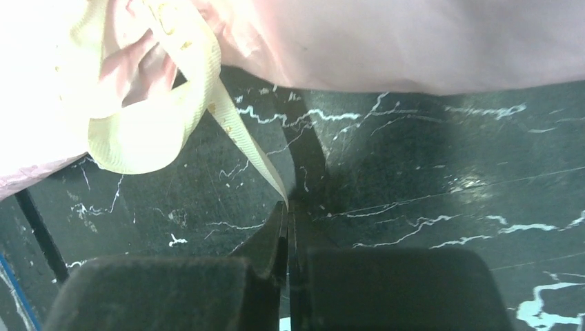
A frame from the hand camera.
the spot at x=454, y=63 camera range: 11 centimeters
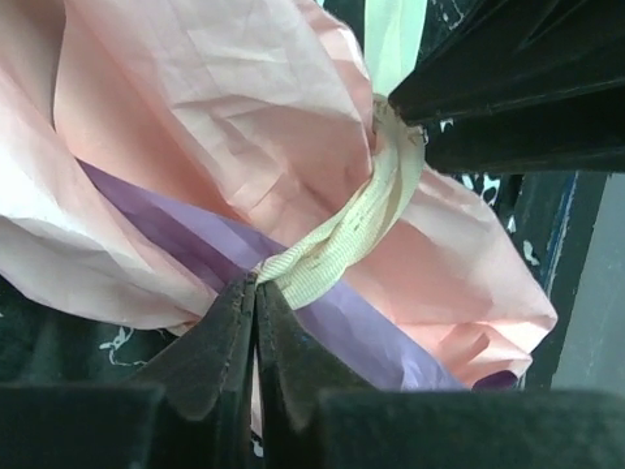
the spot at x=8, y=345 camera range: 17 centimeters
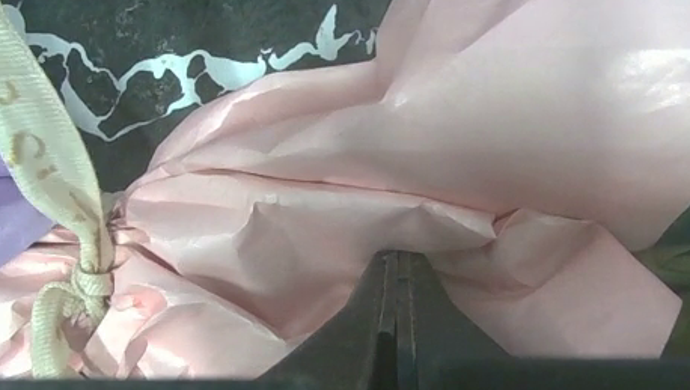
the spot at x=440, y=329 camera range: 9 centimeters
